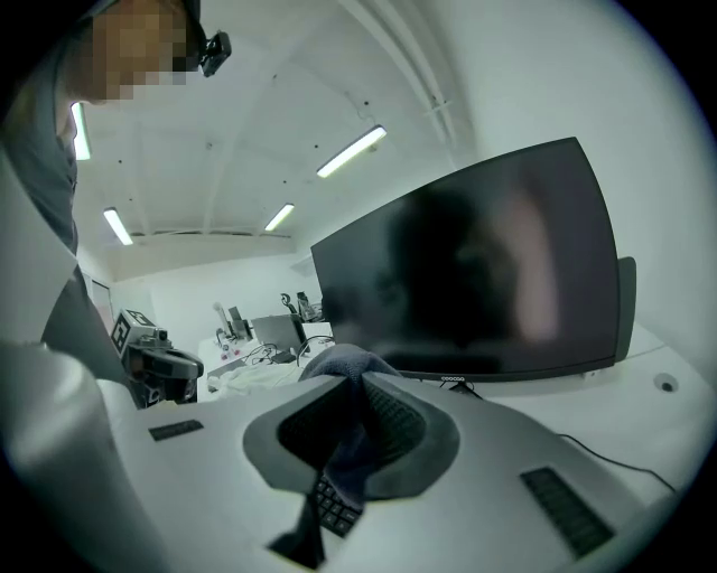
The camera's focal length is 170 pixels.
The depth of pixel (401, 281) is 32.6 cm.
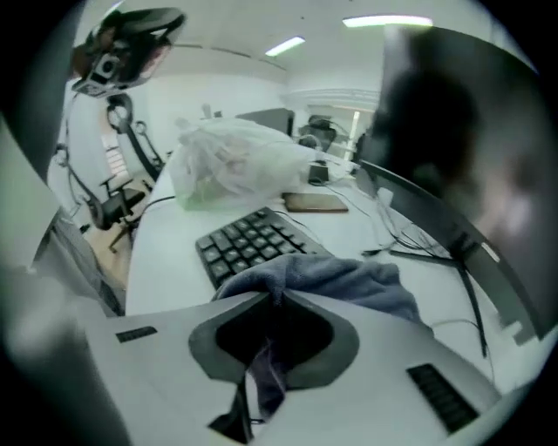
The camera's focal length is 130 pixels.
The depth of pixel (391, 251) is 19.5 cm.
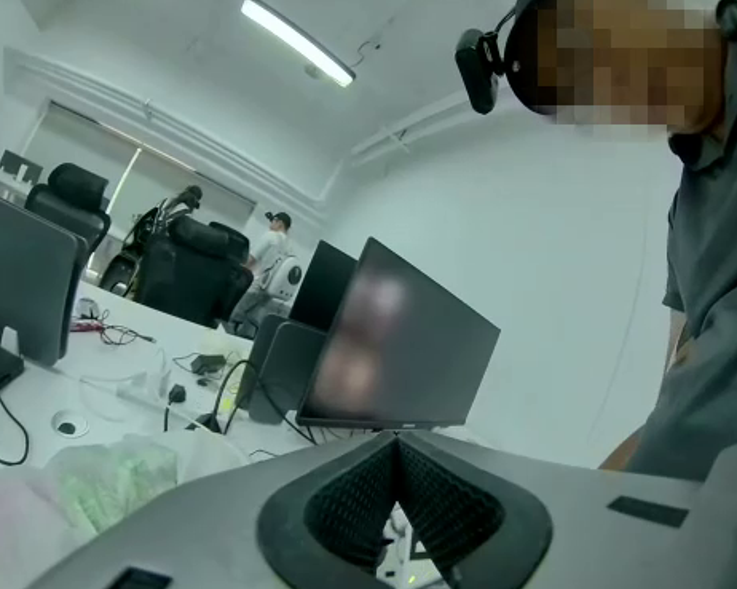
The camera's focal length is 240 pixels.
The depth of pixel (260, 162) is 253.0 cm.
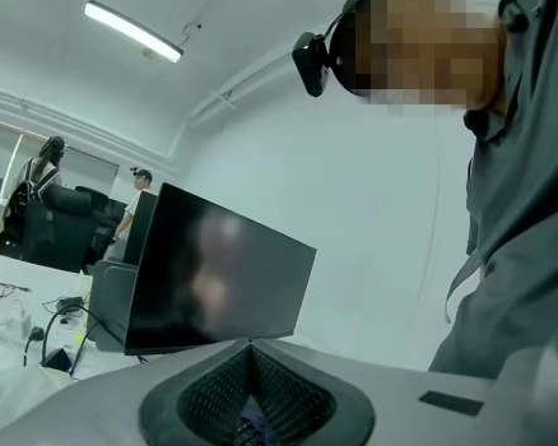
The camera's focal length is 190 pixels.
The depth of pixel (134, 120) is 215.0 cm.
